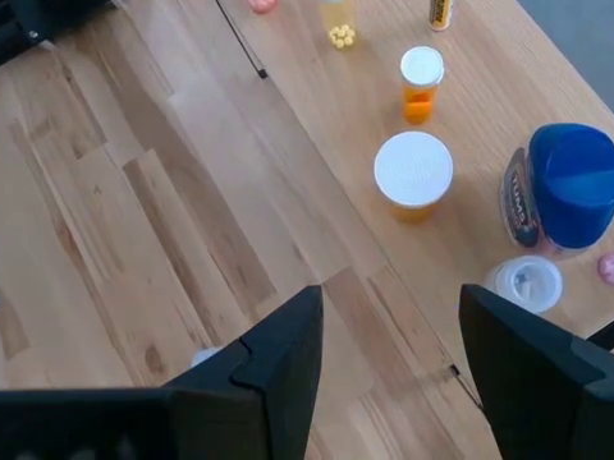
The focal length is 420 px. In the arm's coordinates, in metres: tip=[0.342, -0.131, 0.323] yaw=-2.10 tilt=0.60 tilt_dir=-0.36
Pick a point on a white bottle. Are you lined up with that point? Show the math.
White bottle: at (525, 280)
Going straight down, the gripper lands at: (406, 322)
Offset right in the image ≈ 0.069 m
Offset up in the image ≈ 0.021 m
Image right, in the arm's axes = (cos(yaw), sin(yaw)) = (cos(-2.10), sin(-2.10)) = (-0.505, -0.863)
Image up, in the arm's axes = (-sin(yaw), cos(yaw)) = (0.863, -0.505)
Move = offset right × image right + offset up × image up = 0.069 × (-0.505, -0.863) + 0.021 × (0.863, -0.505) = (-0.017, -0.070) m
Goal = tip + move = (0.342, -0.131) + (-0.017, -0.070) = (0.325, -0.201) m
Length of the move = √((-0.017)² + (-0.070)²) = 0.072 m
Lined up (within 0.02 m)? 0.072 ≥ 0.02, so no
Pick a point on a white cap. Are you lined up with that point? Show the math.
White cap: at (415, 160)
Going straight down, the gripper lands at: (406, 322)
Offset right in the image ≈ 0.009 m
Offset up in the image ≈ 0.088 m
Image right, in the arm's axes = (cos(yaw), sin(yaw)) = (cos(-2.10), sin(-2.10)) = (-0.505, -0.863)
Image up, in the arm's axes = (-sin(yaw), cos(yaw)) = (0.863, -0.505)
Move = offset right × image right + offset up × image up = 0.009 × (-0.505, -0.863) + 0.088 × (0.863, -0.505) = (0.071, -0.052) m
Goal = tip + move = (0.342, -0.131) + (0.071, -0.052) = (0.413, -0.183) m
Length of the move = √(0.071² + (-0.052)²) = 0.088 m
Lined up (within 0.02 m)? 0.088 ≥ 0.02, so no
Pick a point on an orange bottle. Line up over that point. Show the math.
Orange bottle: at (422, 63)
Going straight down, the gripper lands at: (406, 322)
Offset right in the image ≈ 0.015 m
Offset up in the image ≈ 0.151 m
Image right, in the arm's axes = (cos(yaw), sin(yaw)) = (cos(-2.10), sin(-2.10)) = (-0.505, -0.863)
Image up, in the arm's axes = (-sin(yaw), cos(yaw)) = (0.863, -0.505)
Move = offset right × image right + offset up × image up = 0.015 × (-0.505, -0.863) + 0.151 × (0.863, -0.505) = (0.123, -0.089) m
Goal = tip + move = (0.342, -0.131) + (0.123, -0.089) = (0.465, -0.220) m
Length of the move = √(0.123² + (-0.089)²) = 0.152 m
Lined up already (within 0.02 m)? 0.152 ≥ 0.02, so no
